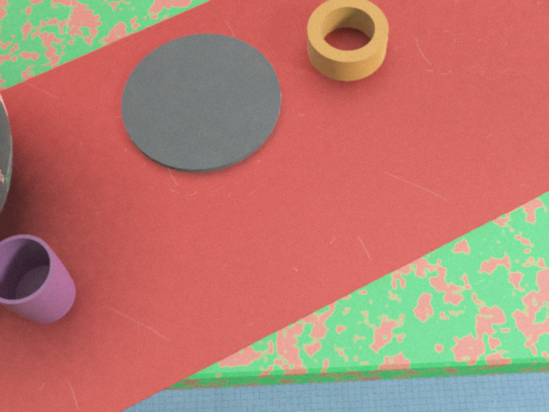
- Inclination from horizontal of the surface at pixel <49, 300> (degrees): 88 degrees
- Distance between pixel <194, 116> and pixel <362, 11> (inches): 5 in
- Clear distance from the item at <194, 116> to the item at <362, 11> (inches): 1 in
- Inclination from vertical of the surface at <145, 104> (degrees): 90 degrees
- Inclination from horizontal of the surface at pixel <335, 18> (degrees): 90 degrees
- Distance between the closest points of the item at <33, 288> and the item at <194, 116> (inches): 3 in
